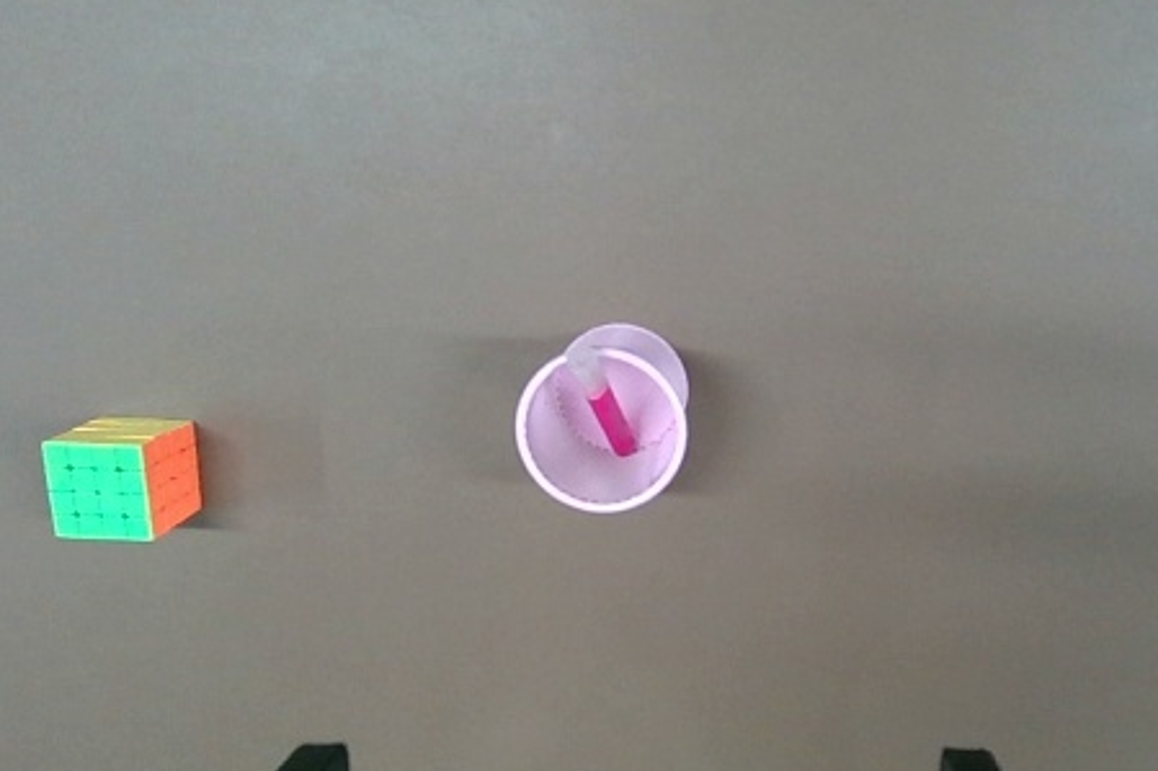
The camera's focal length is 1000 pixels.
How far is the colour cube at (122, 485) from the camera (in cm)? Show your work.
Actual span ~ 7.6 cm
Edge pixels: (122, 419), (122, 540)
Span in the image = 540 - 419 = 121 px
Distance from the camera = focal length * actual span / span in the image = 1000 * 7.6 / 121 = 62.8 cm
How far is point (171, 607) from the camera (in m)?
0.67
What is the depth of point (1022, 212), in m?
0.59
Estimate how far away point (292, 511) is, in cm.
65.3
